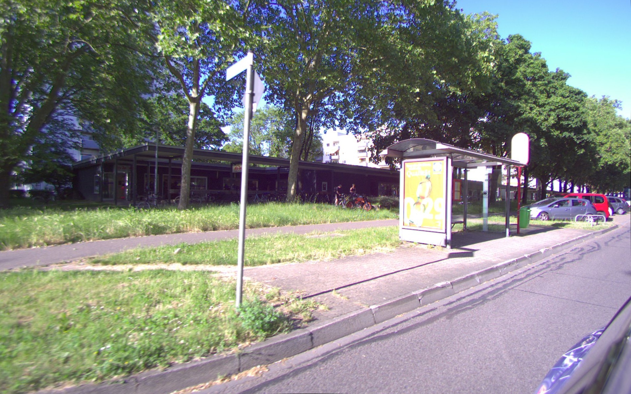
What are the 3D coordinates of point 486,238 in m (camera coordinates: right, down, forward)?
(5.25, 1.31, 9.80)

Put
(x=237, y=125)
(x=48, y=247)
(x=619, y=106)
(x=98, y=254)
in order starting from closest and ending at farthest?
(x=98, y=254) → (x=48, y=247) → (x=237, y=125) → (x=619, y=106)

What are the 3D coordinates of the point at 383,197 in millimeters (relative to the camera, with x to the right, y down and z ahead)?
(5166, 290, 23401)

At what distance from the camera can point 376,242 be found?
26.6 ft

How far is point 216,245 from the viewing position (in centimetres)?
702

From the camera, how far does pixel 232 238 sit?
8021mm

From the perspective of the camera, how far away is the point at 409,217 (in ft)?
29.7

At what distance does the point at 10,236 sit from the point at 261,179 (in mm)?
32135

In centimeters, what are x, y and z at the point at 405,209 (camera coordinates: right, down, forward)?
(264, 45, 914)

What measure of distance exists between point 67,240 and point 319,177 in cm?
2469

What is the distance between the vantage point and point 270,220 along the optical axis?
12044 millimetres

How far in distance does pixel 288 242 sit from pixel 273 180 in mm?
32302

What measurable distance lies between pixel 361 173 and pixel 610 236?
24.4m

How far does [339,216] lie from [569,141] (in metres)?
28.4

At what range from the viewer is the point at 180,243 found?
6.90m

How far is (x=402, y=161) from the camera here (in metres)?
9.21

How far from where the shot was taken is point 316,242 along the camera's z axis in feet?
25.8

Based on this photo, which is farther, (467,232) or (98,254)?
(467,232)

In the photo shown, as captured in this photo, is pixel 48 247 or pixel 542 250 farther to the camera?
pixel 542 250

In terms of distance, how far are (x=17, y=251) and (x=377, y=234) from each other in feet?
27.0

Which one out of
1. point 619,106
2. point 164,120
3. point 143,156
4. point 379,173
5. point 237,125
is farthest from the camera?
point 619,106

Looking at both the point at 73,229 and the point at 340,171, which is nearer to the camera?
the point at 73,229

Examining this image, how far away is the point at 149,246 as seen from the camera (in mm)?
6954
